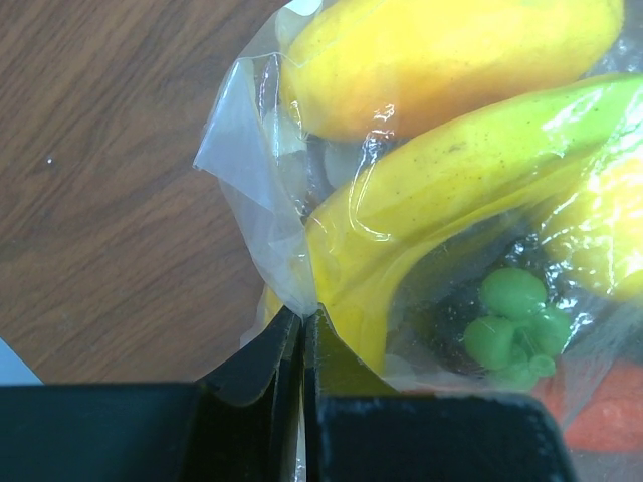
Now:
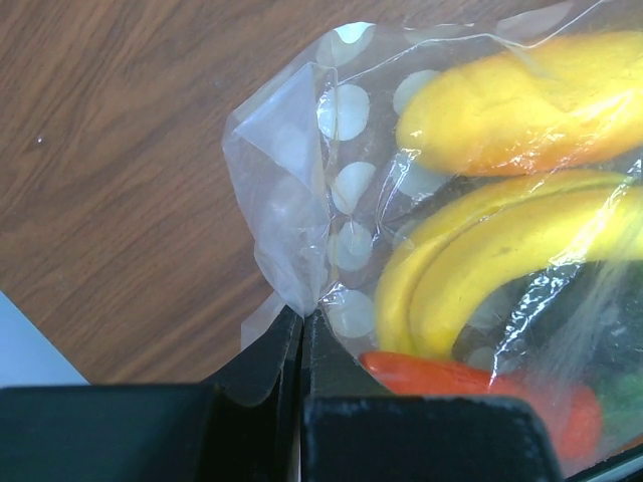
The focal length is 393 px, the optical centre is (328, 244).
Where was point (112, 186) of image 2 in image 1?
[132, 217]
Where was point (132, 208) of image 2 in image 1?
[154, 243]
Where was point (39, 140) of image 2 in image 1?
[49, 160]
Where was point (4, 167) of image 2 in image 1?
[4, 189]
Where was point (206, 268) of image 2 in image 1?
[237, 313]
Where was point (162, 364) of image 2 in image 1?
hidden
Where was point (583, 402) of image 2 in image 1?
out of view
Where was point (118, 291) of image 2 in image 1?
[131, 334]
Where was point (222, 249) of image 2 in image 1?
[257, 293]
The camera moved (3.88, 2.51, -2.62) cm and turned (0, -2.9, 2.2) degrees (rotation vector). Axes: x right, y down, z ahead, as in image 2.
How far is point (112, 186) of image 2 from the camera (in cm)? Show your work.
Match in image 1: (132, 217)
Lens distortion: small
Without the rotation = (132, 217) rotated by (0, 2.9, -2.2) degrees = (155, 225)
Shift in x = 155 - 112 = 43 px
Pixels from centre = 155 - 328 = -173 px
Depth = (focal length · move right - pixels from centre · move ahead) / shift = (393 · 3.88 - (-173) · (-2.62)) / 43 = (1524.84 - 453.26) / 43 = 1071.58 / 43 = 24.9 cm
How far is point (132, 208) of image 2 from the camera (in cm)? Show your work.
Match in image 1: (154, 243)
Lens distortion: small
Without the rotation = (154, 243) rotated by (0, 2.9, -2.2) degrees = (177, 249)
Shift in x = 177 - 132 = 45 px
Pixels from centre = 177 - 328 = -151 px
Depth = (focal length · move right - pixels from centre · move ahead) / shift = (393 · 3.88 - (-151) · (-2.62)) / 45 = (1524.84 - 395.62) / 45 = 1129.22 / 45 = 25.1 cm
